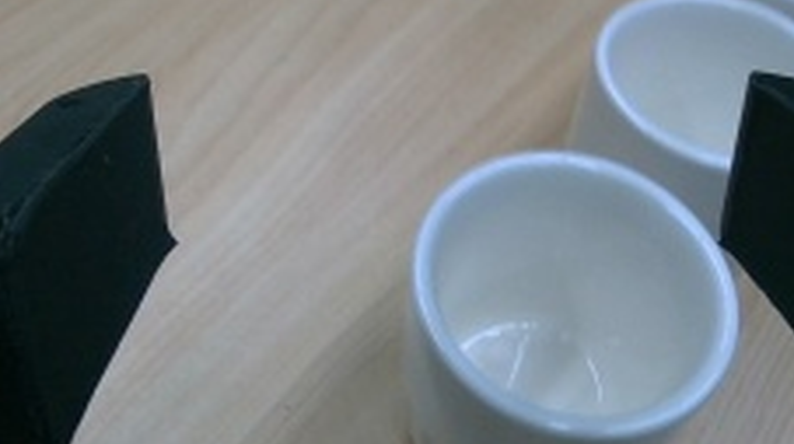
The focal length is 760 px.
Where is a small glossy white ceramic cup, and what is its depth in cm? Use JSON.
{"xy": [575, 298], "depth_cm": 19.4}
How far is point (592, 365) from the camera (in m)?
0.20
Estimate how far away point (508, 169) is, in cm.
16.5
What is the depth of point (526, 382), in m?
0.20
